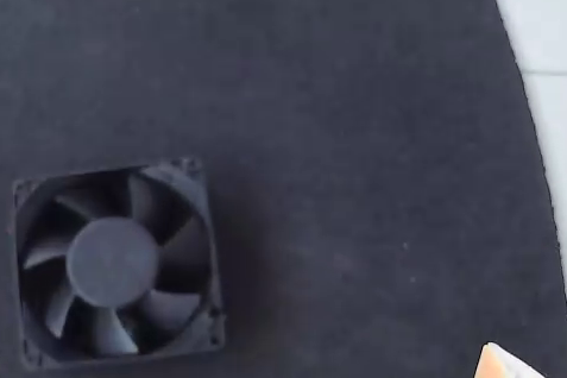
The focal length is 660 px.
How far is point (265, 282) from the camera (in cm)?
32.5
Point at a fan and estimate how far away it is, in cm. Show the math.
Position in the image: (115, 252)
Edge pixels: (19, 274), (213, 254)
Size in pixels = sqrt((213 - 19)^2 + (274 - 254)^2) = 195 px
True size: about 9.1 cm
Depth = focal length * true size / size in pixels = 660 * 9.1 / 195 = 30.8 cm
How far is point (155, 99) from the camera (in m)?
0.343
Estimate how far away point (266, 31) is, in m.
0.355
